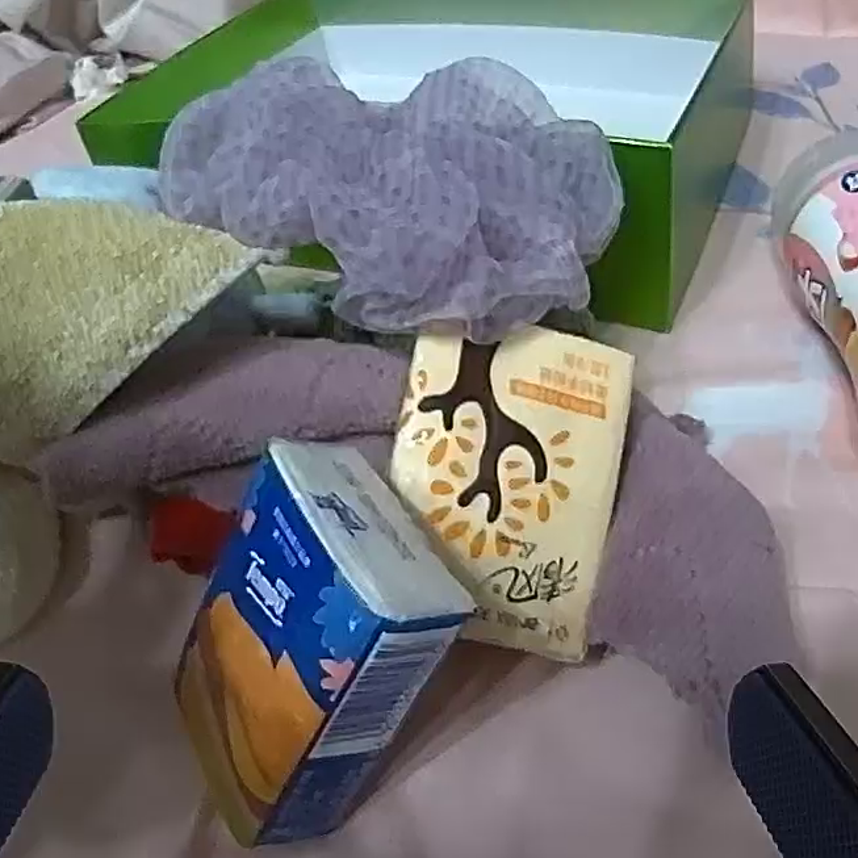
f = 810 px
1. What is the 3D position of the puff relative to the camera, given as x, y, z in cm with axes x right, y down, z forward?
(0.2, -5.1, 16.6)
